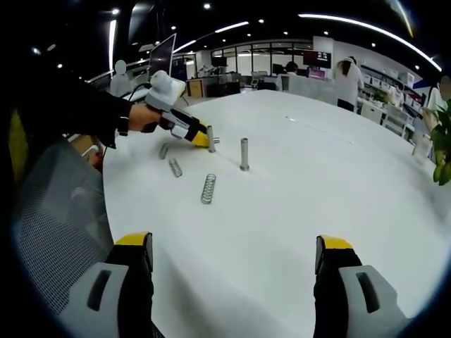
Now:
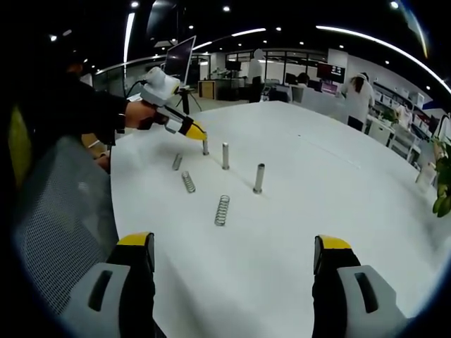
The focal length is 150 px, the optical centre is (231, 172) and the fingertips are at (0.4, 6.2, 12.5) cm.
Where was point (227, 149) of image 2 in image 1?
[212, 130]
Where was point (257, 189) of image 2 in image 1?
[244, 166]
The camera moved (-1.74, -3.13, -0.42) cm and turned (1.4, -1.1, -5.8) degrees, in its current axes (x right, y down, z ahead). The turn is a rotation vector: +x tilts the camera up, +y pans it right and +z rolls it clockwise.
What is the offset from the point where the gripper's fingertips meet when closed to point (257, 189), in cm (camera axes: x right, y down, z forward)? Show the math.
In image 1: (244, 166)
Lens distortion: small
Corrected for the turn = (244, 166) rotated by (-1.4, 1.1, 5.8) degrees = (247, 171)
Parallax in y = 171 - 189 = -18 px
Pixels from centre = 171 - 172 = -1 px
Depth = (focal length * move down - pixels from centre * move ahead) / parallax = (150 * (-3.13) - (-1) * (-0.42)) / (-18) = (-469.5 - 0.42) / (-18) = -469.92 / (-18) = 26.1 cm
Right of the camera: about 4.7 cm
Down from the camera: about 3.0 cm
From the fingertips = (right, down, depth) - fingertips = (4.7, 3.0, 26.1) - (0.4, 6.2, 12.5) = (4.3, -3.2, 13.6) cm
Between the fingers? no
